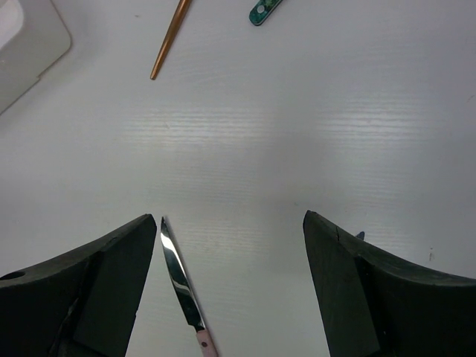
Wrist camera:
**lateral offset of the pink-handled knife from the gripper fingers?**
Left by 56 mm

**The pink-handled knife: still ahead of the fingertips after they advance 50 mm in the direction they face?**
No

